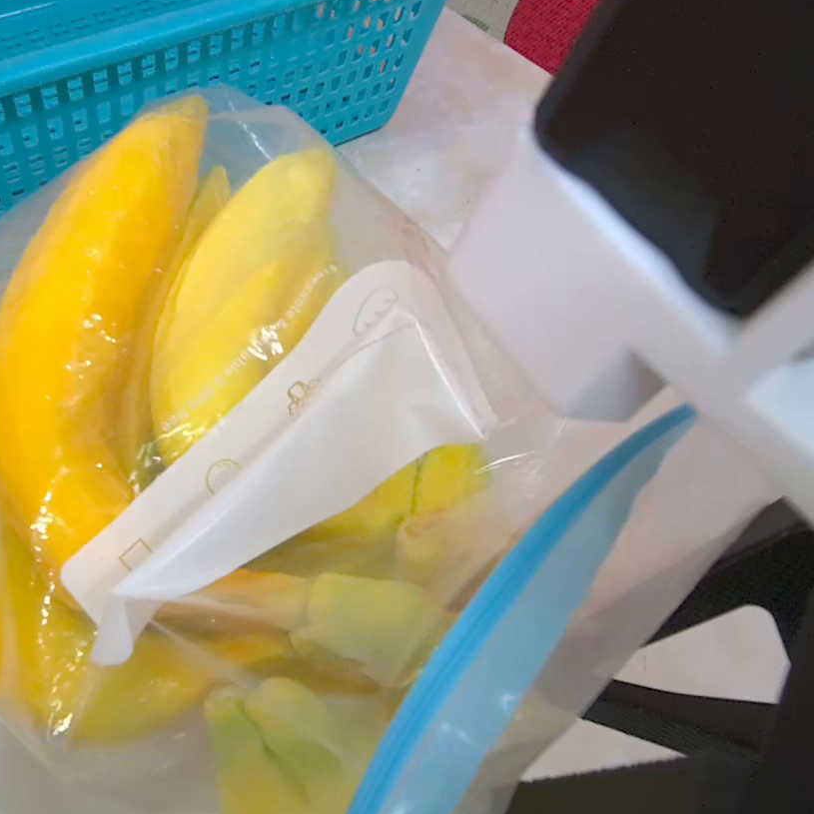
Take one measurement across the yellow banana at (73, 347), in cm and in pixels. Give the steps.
Physical size ≈ 10.5 cm
Edges: (33, 549), (116, 137)
Size in the image = sqrt((116 - 33)^2 + (549 - 137)^2) = 420 px
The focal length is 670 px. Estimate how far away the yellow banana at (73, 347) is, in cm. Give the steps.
Distance from the camera = focal length * physical size / size in the image = 670 * 10.5 / 420 = 16.8 cm
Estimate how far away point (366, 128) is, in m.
0.393
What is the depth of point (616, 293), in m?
0.065
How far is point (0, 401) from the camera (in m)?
0.154
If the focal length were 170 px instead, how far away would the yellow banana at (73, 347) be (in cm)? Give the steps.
Distance from the camera = focal length * physical size / size in the image = 170 * 10.5 / 420 = 4.2 cm
